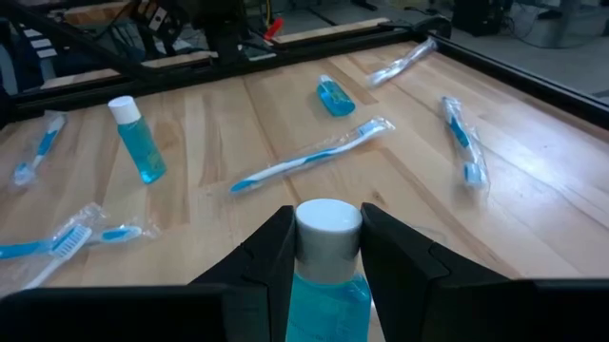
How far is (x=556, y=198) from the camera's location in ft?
0.88

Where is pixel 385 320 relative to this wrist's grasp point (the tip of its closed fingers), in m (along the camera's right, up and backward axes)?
(0.012, -0.022, 0.027)

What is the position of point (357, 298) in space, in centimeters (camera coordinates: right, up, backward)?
(1.9, -4.5, -10.8)

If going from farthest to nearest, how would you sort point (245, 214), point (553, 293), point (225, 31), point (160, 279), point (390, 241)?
point (225, 31), point (245, 214), point (160, 279), point (390, 241), point (553, 293)

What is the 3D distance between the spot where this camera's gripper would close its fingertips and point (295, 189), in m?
0.20

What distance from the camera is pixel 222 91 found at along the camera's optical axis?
0.51 meters

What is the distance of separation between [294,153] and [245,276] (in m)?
0.30

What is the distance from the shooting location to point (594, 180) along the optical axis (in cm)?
28.1

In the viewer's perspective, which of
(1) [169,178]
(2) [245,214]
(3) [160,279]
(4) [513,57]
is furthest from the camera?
(4) [513,57]

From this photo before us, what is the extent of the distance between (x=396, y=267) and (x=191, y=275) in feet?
0.68

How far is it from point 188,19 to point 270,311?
398mm

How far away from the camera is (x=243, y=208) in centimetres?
29.4

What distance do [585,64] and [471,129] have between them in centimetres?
294.7

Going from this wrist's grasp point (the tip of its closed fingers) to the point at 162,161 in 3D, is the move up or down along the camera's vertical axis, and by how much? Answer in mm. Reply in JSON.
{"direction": "up", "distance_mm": 26}

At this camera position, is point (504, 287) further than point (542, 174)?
No

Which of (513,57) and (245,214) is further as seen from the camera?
(513,57)

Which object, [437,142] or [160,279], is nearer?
[160,279]

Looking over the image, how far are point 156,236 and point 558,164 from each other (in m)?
0.39

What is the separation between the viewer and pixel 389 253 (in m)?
0.08

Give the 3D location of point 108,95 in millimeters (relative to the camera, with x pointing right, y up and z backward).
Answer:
(-321, 120, -508)

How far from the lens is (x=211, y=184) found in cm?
32.6

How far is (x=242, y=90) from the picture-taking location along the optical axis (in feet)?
1.65

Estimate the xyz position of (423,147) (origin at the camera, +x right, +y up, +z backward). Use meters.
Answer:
(0.133, 0.023, -0.341)

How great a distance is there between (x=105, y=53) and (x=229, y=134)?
10.16 inches

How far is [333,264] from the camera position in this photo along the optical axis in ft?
0.33

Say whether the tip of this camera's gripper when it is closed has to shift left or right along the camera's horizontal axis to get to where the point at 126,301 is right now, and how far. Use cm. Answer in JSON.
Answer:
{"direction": "left", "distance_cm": 3.0}

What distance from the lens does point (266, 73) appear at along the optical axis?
54.9cm
